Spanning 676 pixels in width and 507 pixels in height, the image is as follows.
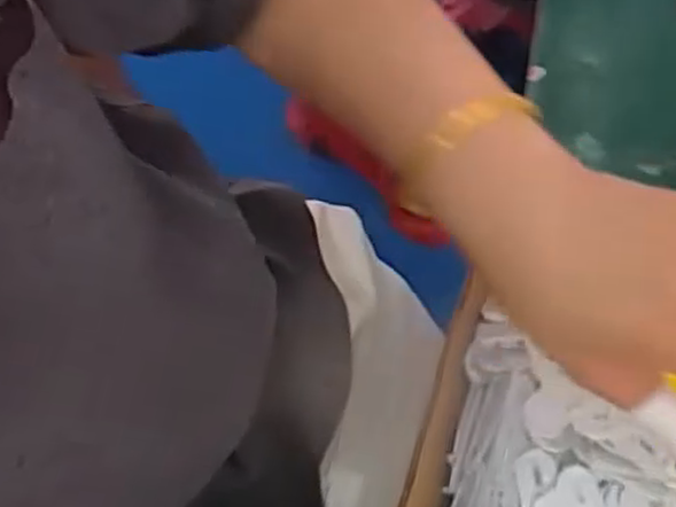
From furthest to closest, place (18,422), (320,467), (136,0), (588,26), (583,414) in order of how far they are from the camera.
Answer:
1. (588,26)
2. (320,467)
3. (583,414)
4. (136,0)
5. (18,422)

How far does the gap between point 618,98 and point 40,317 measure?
1.285ft

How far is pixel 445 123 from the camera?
29.6 centimetres

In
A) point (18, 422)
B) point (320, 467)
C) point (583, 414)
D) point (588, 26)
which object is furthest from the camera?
point (588, 26)

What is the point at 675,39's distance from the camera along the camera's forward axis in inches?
20.32

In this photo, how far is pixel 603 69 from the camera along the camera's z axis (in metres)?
0.52

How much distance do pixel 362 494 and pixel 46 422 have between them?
0.26 metres

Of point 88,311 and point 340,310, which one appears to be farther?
point 340,310

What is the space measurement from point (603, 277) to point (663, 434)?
0.232 ft

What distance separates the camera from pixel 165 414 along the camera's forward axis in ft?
0.99

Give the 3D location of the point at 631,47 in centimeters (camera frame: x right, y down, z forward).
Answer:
(19.6, -13.8, 51.8)

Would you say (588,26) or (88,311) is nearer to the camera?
(88,311)

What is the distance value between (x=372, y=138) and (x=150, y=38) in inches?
3.65

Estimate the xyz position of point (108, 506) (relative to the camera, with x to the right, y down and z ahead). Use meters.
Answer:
(-0.077, 0.085, 0.291)

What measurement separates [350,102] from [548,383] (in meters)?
0.17

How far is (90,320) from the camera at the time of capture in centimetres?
26.2

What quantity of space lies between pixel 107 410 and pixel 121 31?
0.14m

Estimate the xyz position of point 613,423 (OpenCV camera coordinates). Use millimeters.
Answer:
(127, 79, 367)

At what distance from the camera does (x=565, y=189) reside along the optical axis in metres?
0.29

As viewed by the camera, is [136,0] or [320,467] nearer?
[136,0]

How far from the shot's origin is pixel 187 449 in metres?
0.32

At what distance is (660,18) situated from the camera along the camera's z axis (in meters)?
0.52

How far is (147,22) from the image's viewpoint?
30.2 centimetres
